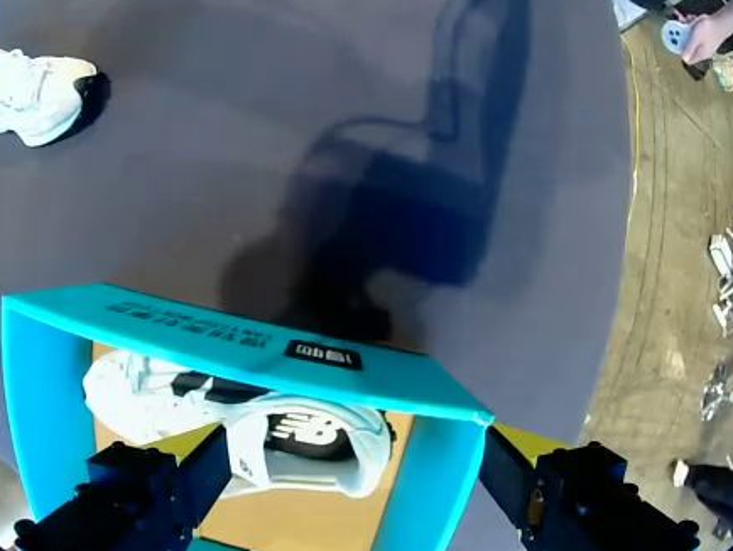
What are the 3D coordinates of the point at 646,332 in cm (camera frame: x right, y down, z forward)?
(127.8, 23.7, 124.9)

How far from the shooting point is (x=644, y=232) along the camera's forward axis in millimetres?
1222

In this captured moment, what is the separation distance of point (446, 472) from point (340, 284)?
19.0 centimetres

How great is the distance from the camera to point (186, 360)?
0.184m

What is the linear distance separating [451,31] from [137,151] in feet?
1.222

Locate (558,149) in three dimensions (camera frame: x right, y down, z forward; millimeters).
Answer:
(221, -148, 353)

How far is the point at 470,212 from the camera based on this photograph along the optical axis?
34.3 centimetres

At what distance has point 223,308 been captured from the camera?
1.055 ft

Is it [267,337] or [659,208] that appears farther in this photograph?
[659,208]

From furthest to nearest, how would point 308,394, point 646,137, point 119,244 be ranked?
point 646,137, point 119,244, point 308,394

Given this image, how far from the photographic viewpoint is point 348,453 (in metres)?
0.281

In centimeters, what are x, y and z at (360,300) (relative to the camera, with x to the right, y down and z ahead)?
(-0.6, 2.3, 33.4)

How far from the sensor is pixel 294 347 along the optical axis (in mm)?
265

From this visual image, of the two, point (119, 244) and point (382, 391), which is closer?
point (382, 391)

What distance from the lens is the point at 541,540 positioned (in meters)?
0.061

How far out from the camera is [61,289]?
0.233 metres

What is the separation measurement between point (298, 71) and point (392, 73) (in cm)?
9.7

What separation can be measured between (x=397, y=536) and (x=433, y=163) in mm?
375

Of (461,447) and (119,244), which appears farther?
(119,244)

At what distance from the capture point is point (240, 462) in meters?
0.217

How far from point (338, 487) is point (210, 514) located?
220 millimetres

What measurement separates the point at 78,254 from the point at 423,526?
1.443 ft

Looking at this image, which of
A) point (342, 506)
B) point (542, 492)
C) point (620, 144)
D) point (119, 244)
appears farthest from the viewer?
point (620, 144)
